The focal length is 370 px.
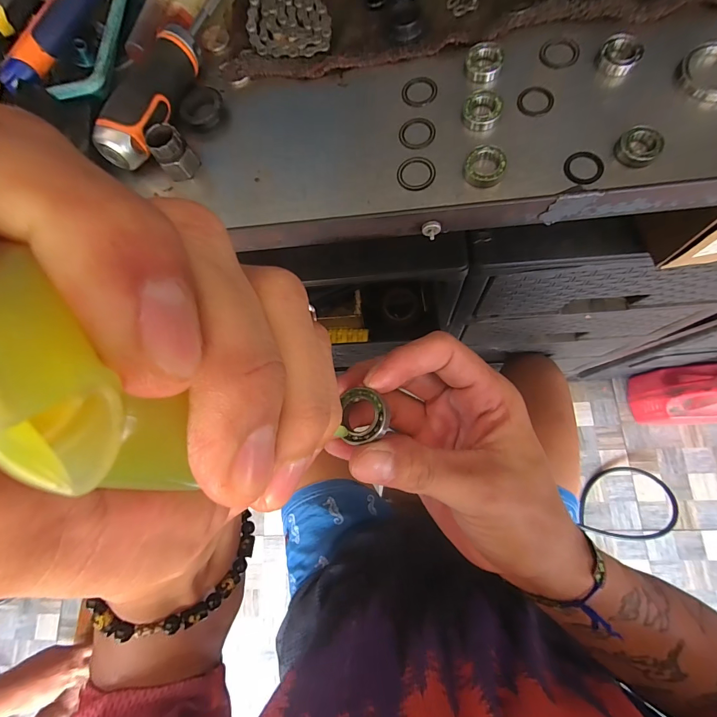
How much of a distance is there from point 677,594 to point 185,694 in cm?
33.6

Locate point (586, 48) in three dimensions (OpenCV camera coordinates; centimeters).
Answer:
(15.8, -21.5, 25.5)

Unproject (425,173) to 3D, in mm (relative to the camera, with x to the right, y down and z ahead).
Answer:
(45, -126, 250)

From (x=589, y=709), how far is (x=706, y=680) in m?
0.089

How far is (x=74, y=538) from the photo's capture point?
69 mm

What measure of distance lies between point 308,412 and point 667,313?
23.88 inches

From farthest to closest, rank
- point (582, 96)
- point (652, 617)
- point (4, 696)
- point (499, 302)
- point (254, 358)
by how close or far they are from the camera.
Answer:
1. point (4, 696)
2. point (499, 302)
3. point (582, 96)
4. point (652, 617)
5. point (254, 358)

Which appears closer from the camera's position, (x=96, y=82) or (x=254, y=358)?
(x=254, y=358)

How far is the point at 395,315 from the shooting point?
485 mm

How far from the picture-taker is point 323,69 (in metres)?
0.280

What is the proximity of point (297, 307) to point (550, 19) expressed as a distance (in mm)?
322

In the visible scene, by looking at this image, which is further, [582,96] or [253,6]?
[253,6]

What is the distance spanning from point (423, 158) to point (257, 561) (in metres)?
1.099

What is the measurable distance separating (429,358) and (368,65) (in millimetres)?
246

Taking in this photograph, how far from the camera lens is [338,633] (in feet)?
0.984

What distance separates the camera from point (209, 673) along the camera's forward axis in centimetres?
25.0

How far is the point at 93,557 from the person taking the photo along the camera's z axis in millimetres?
73

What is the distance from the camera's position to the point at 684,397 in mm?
822

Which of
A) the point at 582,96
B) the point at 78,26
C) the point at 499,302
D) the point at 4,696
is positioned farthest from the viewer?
the point at 4,696

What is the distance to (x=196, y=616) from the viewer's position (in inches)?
7.10

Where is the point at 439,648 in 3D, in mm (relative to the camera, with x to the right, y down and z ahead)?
(61, 219, 277)

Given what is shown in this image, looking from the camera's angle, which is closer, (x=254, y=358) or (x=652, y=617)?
(x=254, y=358)

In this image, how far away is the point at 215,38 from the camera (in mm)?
313
